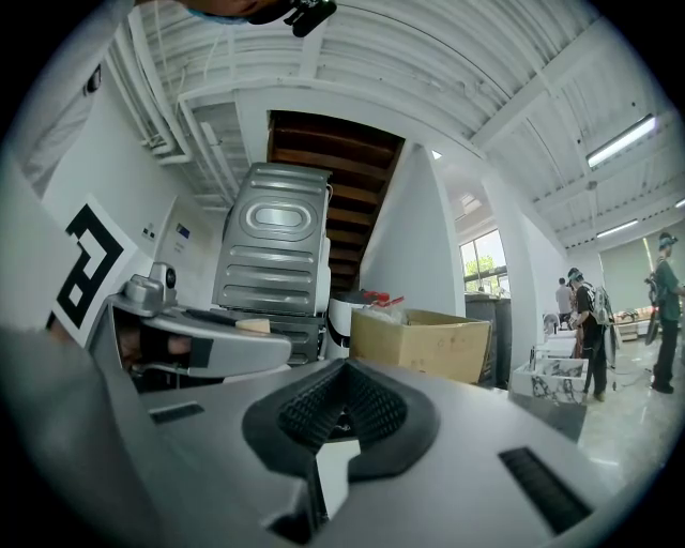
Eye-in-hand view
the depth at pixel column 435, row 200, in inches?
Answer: ~42.7 in
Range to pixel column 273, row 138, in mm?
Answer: ~1155 mm
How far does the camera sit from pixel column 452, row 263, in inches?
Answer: ~36.5 in
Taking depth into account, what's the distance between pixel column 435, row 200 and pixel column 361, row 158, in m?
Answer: ~0.918 m
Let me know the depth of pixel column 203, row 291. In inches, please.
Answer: ~88.8 in
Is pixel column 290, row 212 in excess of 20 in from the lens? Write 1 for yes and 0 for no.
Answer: 1
